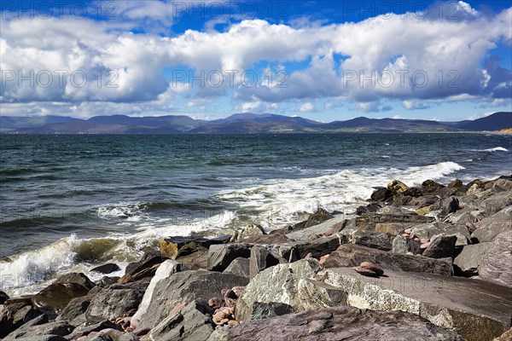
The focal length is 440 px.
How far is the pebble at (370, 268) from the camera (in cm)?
550.8
